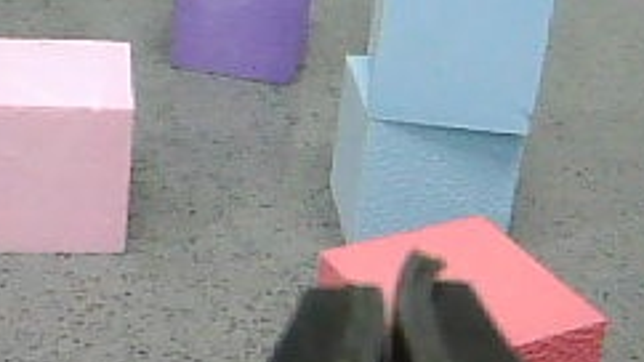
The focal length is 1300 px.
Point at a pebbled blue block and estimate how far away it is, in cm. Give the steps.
Location: (464, 6)
Opposite edges: (372, 14), (547, 34)
Apparent span = √((547 − 372)² + (34 − 14)²) = 176 px
Actual span ≈ 6.2 cm
Depth = focal length × actual span / apparent span = 1300 × 6.2 / 176 = 45.8 cm
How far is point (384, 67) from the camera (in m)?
0.462
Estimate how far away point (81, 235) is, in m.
0.472
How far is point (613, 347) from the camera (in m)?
0.462
